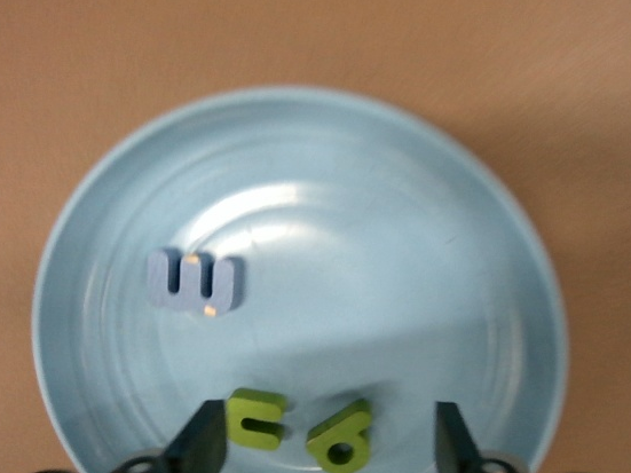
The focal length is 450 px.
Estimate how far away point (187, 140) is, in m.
0.159
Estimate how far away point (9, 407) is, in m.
0.206
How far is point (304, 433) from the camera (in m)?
0.195
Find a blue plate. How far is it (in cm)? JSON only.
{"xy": [493, 215], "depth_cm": 15.5}
